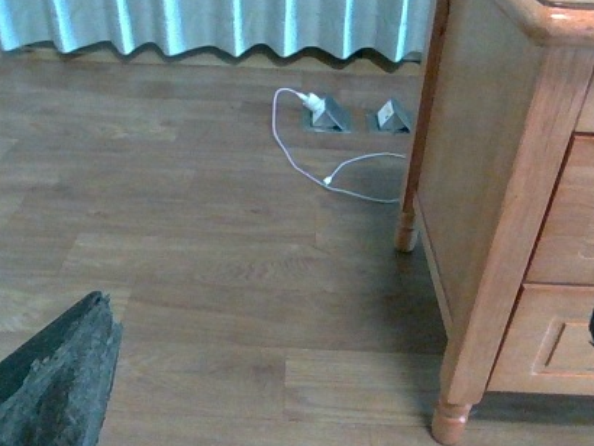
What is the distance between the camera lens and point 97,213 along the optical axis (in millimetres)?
1063

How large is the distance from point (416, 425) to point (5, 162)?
0.979 metres

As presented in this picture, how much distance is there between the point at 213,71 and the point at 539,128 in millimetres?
1365

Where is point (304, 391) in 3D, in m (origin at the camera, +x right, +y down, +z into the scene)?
(0.010, 0.217, 0.755)

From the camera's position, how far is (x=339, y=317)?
0.870 metres

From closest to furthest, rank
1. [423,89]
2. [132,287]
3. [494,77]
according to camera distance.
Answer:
[494,77]
[423,89]
[132,287]

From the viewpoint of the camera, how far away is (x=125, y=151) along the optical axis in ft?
4.123

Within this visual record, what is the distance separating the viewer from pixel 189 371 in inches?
30.65

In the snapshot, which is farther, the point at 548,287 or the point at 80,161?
the point at 80,161

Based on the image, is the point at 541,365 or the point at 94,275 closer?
the point at 541,365

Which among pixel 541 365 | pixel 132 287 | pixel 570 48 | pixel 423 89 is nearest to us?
pixel 570 48

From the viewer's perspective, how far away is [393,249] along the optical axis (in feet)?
3.311

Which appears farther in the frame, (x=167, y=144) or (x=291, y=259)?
(x=167, y=144)

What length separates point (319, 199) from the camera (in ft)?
3.709

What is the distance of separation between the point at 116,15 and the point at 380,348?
49.06 inches

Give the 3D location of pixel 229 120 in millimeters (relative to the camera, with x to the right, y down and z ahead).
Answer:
(-165, -250, 1406)

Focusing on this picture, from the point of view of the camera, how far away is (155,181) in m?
1.159

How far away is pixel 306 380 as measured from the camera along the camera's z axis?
2.529ft

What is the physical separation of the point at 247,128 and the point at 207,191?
29.3 centimetres

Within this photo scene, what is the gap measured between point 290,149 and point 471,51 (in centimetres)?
73.4

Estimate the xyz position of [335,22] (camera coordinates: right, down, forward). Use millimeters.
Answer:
(109, -572, 1625)

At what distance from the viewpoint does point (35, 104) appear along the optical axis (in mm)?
1441

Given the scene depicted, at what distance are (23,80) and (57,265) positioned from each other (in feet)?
2.836
